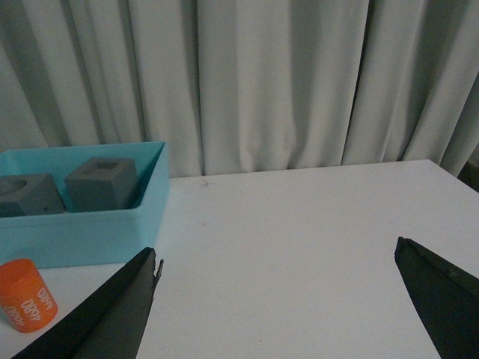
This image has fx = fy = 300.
Question: What's the lateral misalignment of the orange cylinder at pixel (27, 302) relative to the jaws (cm)?
Answer: left by 25.6 centimetres

Question: How far ahead of the fingertips, along the approach axis, is the orange cylinder at pixel (27, 302) (cm)?
Answer: 15.1 centimetres

Question: on the wrist cam picture how far up or down is the orange cylinder at pixel (27, 302) from where the fingers aim
Use cm.
Answer: down by 22.3 centimetres

